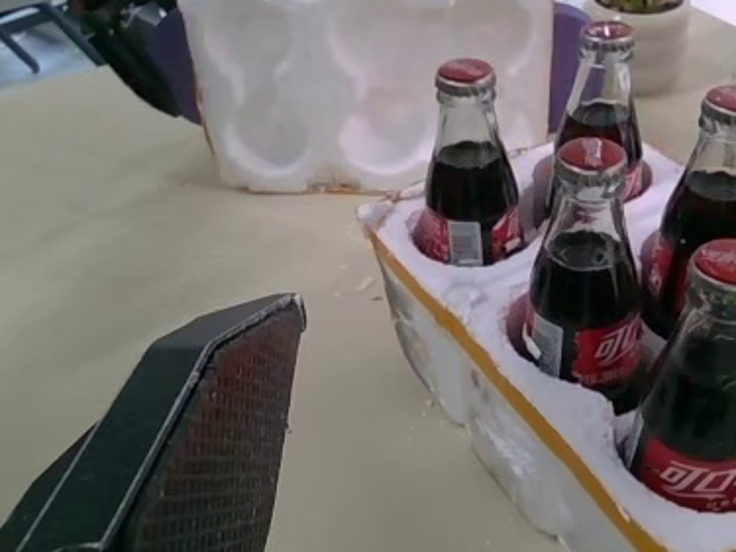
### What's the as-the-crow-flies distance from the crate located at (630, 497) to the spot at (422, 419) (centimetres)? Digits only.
18

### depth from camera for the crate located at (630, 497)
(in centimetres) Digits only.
26

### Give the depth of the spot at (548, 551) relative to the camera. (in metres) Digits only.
0.36

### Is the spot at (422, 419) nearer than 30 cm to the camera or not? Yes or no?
No.

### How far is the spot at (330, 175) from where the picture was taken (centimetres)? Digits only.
60

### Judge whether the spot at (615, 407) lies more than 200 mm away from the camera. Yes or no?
Yes.

